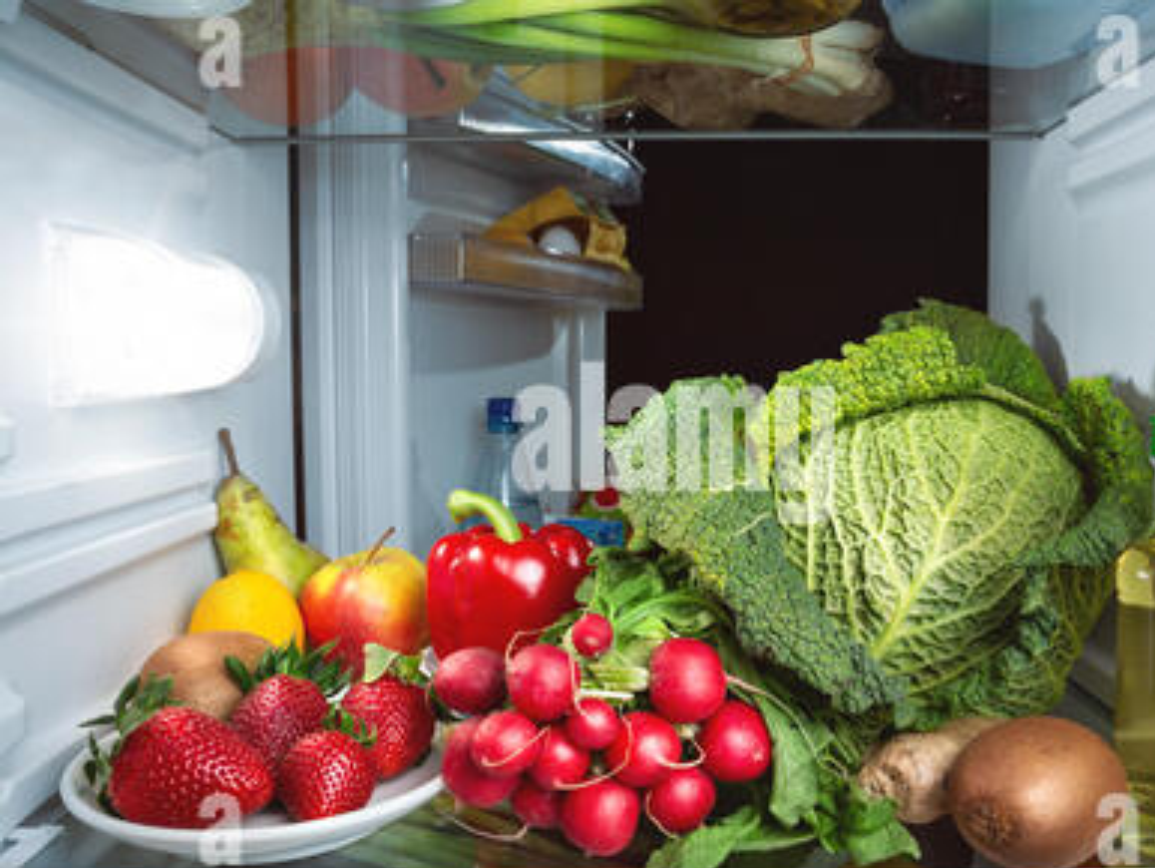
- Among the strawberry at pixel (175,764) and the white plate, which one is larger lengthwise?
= white plate
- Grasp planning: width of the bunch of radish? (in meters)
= 0.135
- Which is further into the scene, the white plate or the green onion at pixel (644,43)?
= green onion
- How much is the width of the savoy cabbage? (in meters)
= 0.246
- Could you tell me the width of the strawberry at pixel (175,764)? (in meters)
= 0.050
